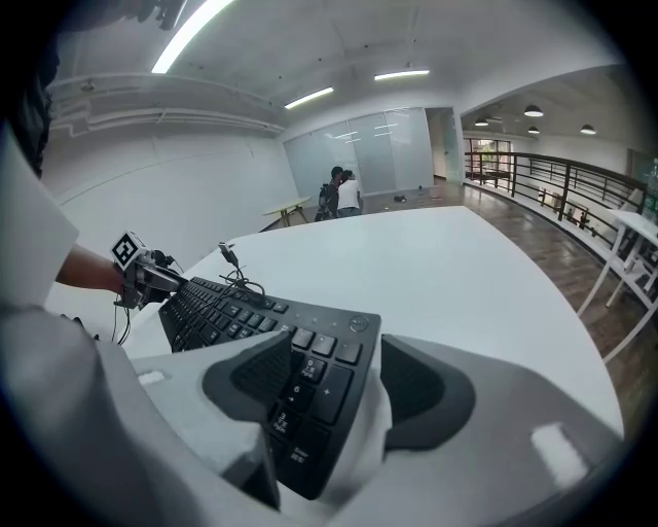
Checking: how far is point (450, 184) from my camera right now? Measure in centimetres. approx. 354 centimetres
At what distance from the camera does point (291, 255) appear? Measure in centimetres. approx. 32 centimetres
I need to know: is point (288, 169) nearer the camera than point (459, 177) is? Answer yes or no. no
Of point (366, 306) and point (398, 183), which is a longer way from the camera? point (398, 183)
